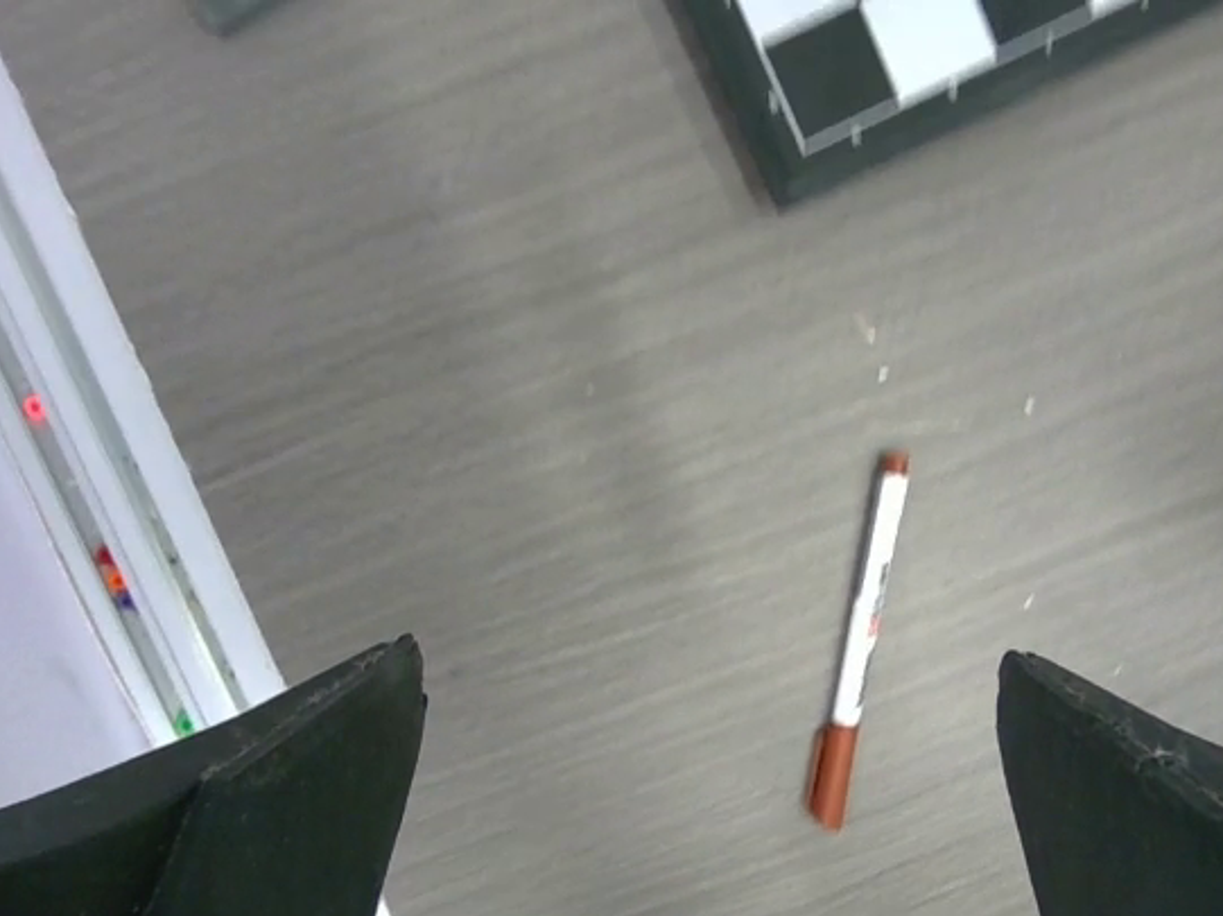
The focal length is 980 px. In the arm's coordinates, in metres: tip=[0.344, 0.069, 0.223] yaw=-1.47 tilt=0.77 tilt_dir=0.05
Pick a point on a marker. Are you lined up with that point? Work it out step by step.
Marker: pixel (894, 473)
Spot straight below the gripper: (687, 536)
Gap right in the picture ≈ 0.075 m
Gap up in the picture ≈ 0.024 m
Picture right, in the arm's axes = (cos(yaw), sin(yaw)) = (cos(-1.47), sin(-1.47)) = (0.101, -0.995)
Picture up, in the arm's axes = (-sin(yaw), cos(yaw)) = (0.995, 0.101)
Move = gap right × picture right + gap up × picture up = 0.075 × (0.101, -0.995) + 0.024 × (0.995, 0.101) = (0.031, -0.072) m
New position = tip + move = (0.344, 0.069) + (0.031, -0.072) = (0.375, -0.003) m
Distance to move = √(0.031² + (-0.072)²) = 0.078 m
Lined up (within 0.02 m)? 0.078 ≥ 0.02, so no
